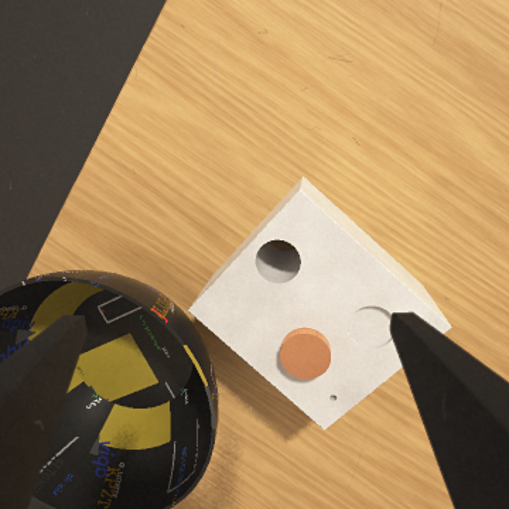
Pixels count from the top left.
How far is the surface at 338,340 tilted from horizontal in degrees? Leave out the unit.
1
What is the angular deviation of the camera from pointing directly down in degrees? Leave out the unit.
17
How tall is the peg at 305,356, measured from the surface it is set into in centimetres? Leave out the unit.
0.8
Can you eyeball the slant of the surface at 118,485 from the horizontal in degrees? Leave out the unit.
74
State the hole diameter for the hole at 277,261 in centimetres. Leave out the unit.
2.4
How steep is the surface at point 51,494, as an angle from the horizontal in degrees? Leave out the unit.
85
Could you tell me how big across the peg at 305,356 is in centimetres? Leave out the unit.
2.7
